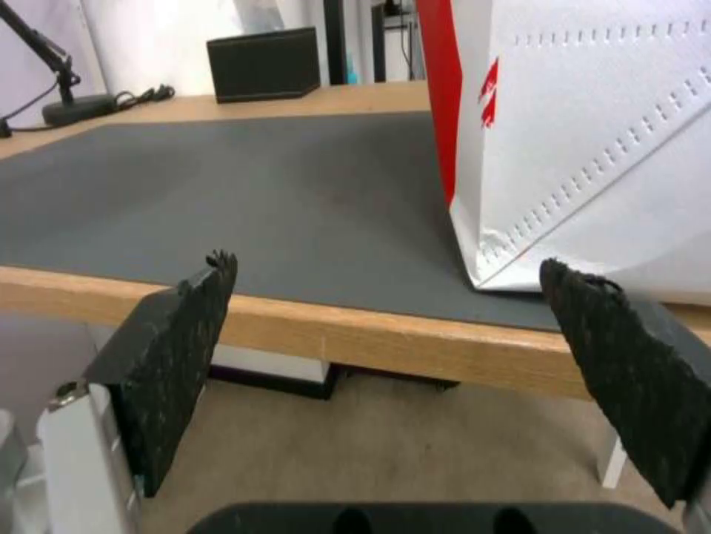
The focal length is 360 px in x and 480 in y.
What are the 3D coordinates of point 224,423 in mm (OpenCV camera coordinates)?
(-431, 389, 1184)

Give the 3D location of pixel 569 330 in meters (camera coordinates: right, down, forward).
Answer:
(0.064, 0.015, 0.107)

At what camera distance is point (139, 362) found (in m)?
0.076

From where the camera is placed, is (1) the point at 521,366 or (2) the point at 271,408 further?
(2) the point at 271,408

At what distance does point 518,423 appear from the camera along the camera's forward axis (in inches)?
42.08

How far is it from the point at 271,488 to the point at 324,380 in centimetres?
29.4

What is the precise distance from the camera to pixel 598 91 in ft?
0.565

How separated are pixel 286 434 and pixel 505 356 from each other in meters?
1.026

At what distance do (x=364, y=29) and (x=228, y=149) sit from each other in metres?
1.132

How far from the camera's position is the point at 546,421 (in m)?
1.066

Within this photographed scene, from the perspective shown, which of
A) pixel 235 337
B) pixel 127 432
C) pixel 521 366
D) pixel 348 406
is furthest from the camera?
pixel 348 406

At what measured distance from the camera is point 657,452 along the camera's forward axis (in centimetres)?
7.9

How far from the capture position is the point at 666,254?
18.4cm

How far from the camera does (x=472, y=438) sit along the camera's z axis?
1.045 metres

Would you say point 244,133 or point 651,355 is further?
point 244,133

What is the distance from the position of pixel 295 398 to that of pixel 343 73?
30.90 inches

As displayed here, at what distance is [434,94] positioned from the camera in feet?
0.754

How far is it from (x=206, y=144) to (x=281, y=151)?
0.474ft

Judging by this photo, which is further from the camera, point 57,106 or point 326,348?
point 57,106

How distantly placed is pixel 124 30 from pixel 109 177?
67.5cm

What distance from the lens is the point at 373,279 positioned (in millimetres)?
237

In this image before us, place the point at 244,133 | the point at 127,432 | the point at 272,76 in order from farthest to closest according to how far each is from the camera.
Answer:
the point at 272,76 > the point at 244,133 > the point at 127,432

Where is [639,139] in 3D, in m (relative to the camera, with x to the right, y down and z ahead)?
(0.137, -0.045, 0.173)
